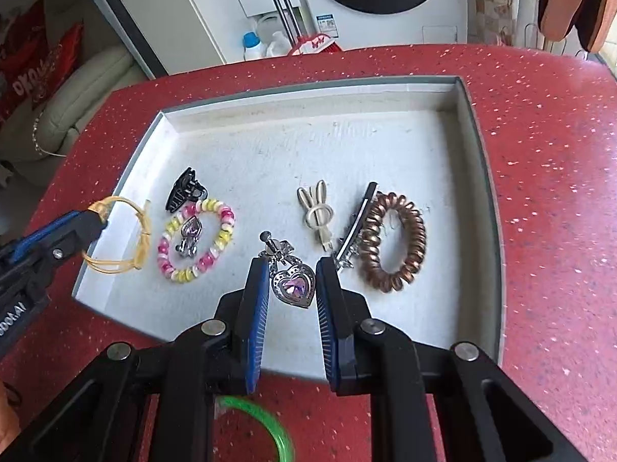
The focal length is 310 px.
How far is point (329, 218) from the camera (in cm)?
20.5
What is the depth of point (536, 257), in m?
0.147
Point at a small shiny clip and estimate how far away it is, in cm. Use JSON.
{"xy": [294, 283], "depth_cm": 12.6}
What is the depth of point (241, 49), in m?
1.128
